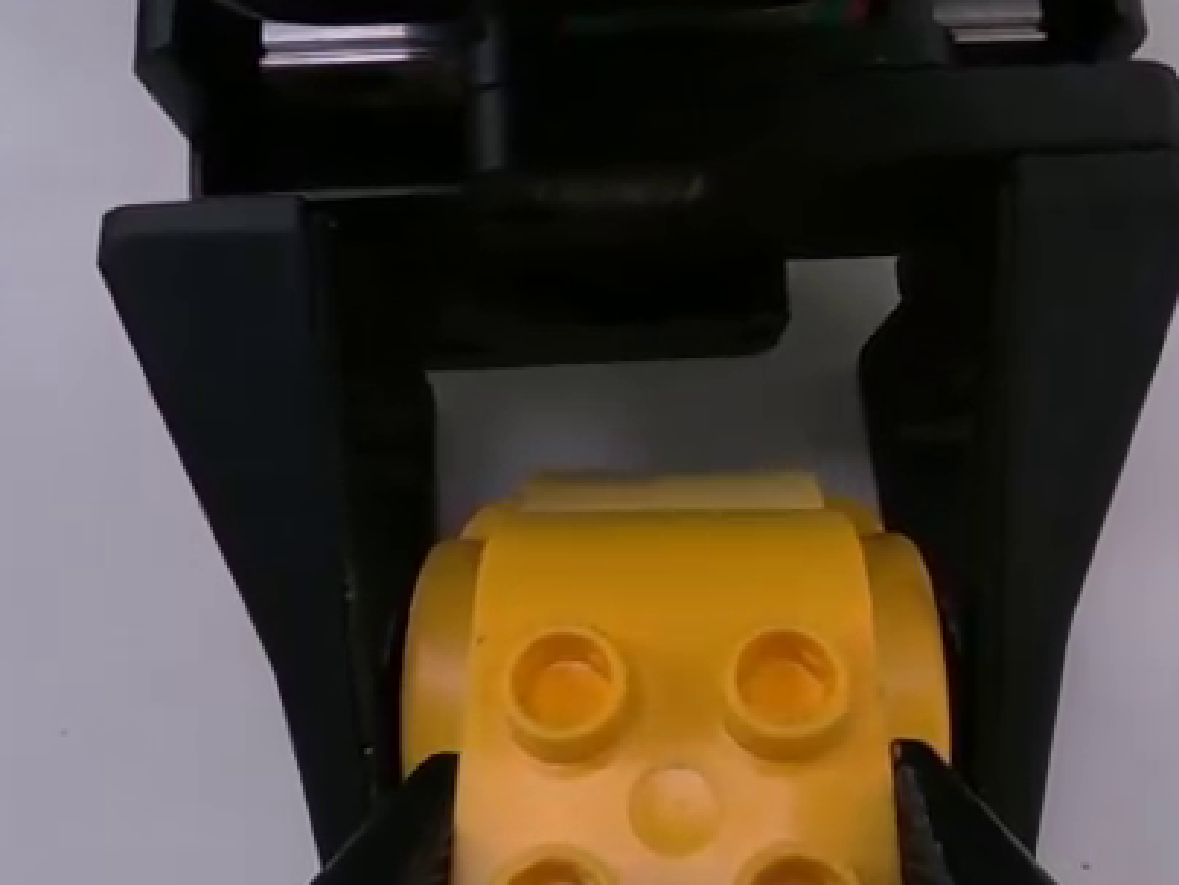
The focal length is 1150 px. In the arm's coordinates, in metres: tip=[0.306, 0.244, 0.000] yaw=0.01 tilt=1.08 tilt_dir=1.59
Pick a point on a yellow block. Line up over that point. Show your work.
Yellow block: at (673, 685)
Spot straight below the gripper: (675, 813)
Gap right in the image ≈ 0.000 m
Gap up in the image ≈ 0.006 m
Image right, in the arm's axes = (cos(yaw), sin(yaw)) = (cos(0.01), sin(0.01)) = (1.000, 0.010)
Image up, in the arm's axes = (-sin(yaw), cos(yaw)) = (-0.010, 1.000)
Move = gap right × image right + gap up × image up = 0.000 × (1.000, 0.010) + 0.006 × (-0.010, 1.000) = (0.000, 0.006) m
New position = tip + move = (0.306, 0.244) + (0.000, 0.006) = (0.306, 0.250) m
Length of the move = √(0.000² + 0.006²) = 0.006 m
Lined up to begin with (within 0.02 m)? 0.006 < 0.02, so yes
